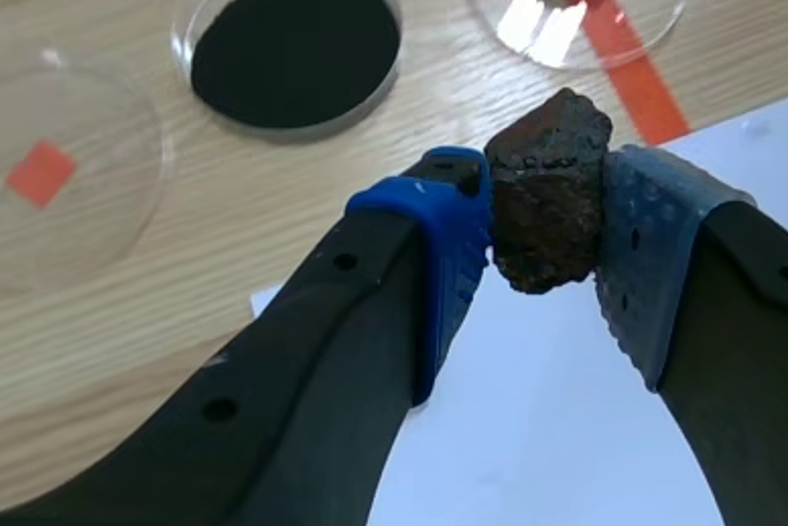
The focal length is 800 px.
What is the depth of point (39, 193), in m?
0.289
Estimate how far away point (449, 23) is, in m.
0.324
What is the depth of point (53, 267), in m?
0.279
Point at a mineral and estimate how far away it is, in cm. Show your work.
Location: (549, 183)
Endpoints: (492, 191), (604, 191)
Size in the image = 604 - 492 = 112 px
Physical size: about 2.0 cm
Distance = focal length * physical size / size in the image = 800 * 2.0 / 112 = 14.3 cm
